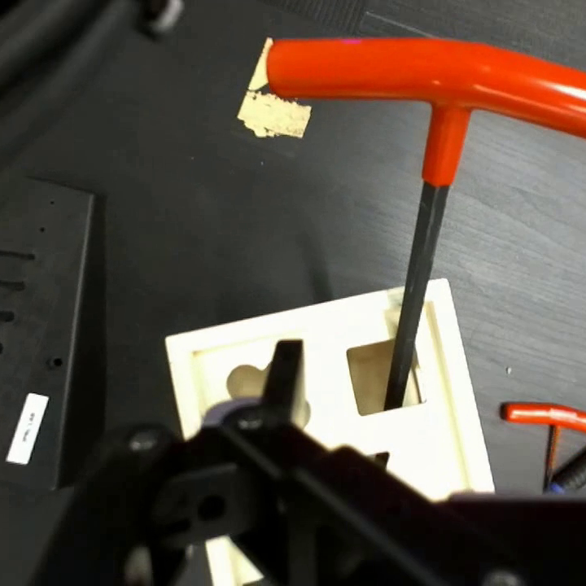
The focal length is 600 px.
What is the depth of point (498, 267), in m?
0.432
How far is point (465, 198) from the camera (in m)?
0.433
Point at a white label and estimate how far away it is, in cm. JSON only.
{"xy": [28, 428], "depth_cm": 36.9}
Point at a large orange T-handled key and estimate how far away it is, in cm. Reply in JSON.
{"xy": [461, 74], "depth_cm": 18.6}
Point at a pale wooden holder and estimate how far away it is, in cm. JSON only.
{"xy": [327, 351], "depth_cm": 29.2}
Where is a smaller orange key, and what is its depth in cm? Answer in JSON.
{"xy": [559, 417], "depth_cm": 41.7}
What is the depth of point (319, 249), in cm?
42.4
